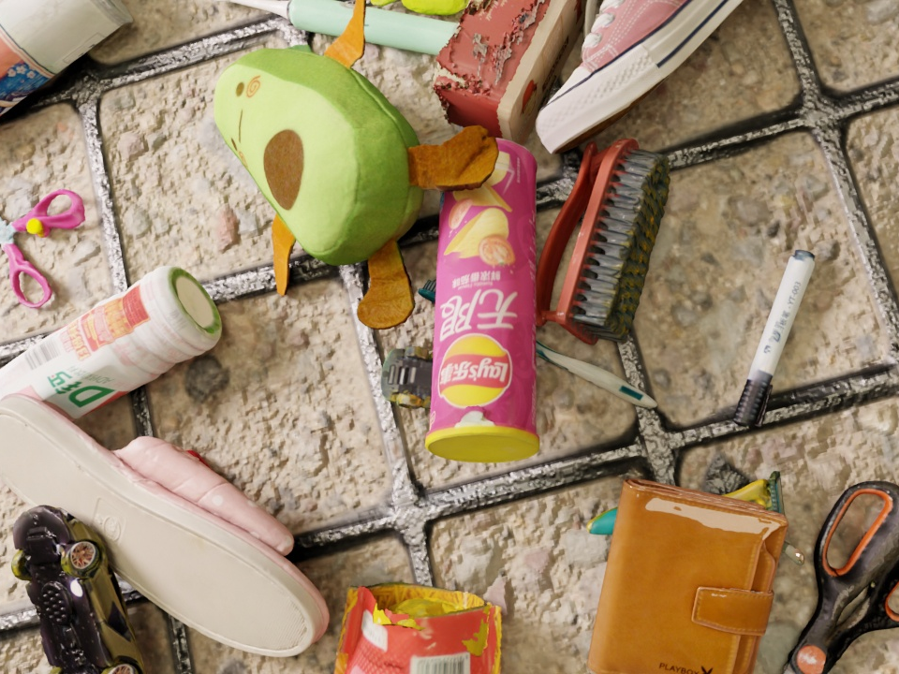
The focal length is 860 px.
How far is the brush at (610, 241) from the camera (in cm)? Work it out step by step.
Opposite edges: (634, 139), (578, 339)
Real span across the view ~ 14.4 cm
Apparent span = sqrt((634 - 578)**2 + (339 - 139)**2) = 208 px
Distance = focal length * real span / apparent span = 860 * 14.4 / 208 = 59.5 cm
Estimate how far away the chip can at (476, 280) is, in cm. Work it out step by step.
Opposite edges: (496, 139), (496, 462)
Real span across the view ~ 21.5 cm
Apparent span = 462 - 139 = 323 px
Distance = focal length * real span / apparent span = 860 * 21.5 / 323 = 57.2 cm
